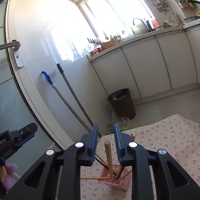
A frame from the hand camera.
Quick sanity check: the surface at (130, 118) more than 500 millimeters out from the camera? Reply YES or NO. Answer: YES
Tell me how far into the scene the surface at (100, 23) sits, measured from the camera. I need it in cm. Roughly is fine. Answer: about 138 centimeters
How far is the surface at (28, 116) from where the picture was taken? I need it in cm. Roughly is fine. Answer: about 34 centimeters
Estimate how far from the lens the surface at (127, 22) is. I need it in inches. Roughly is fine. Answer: about 47 inches
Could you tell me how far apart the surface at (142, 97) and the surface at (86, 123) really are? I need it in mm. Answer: about 752 millimeters
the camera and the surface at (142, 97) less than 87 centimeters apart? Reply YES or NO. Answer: NO
